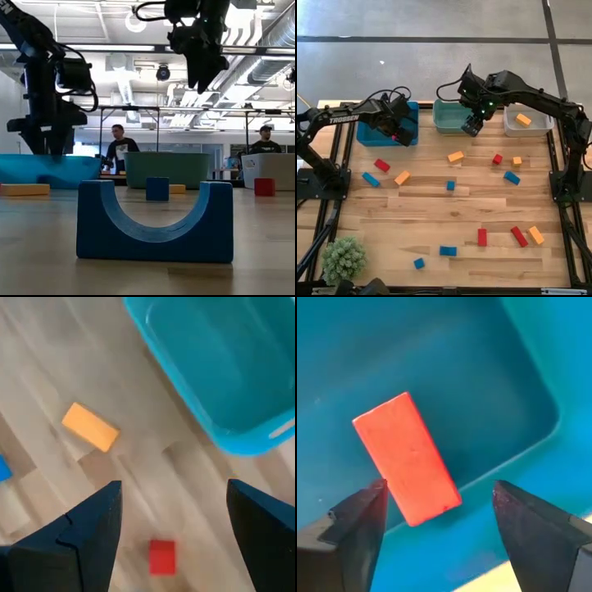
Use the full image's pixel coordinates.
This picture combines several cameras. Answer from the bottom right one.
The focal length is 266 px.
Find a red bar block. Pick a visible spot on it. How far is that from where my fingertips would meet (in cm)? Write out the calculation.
Where the fingertips would meet: pixel (445, 493), depth ≈ 11.0 cm
Red bar block: pixel (406, 459), depth ≈ 12.6 cm
Ahead = object depth - fingertip depth = 12.6 - 11.0 = 1.6 cm
Right of the fingertips ≈ -1.7 cm
Down from the fingertips ≈ -1.3 cm
Total distance = √(ahead² + right² + down²) = √(1.6² + (-1.7)² + (-1.3)²) = 2.7 cm
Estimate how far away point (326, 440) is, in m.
0.16
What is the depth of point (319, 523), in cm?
6.9
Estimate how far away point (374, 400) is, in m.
0.15
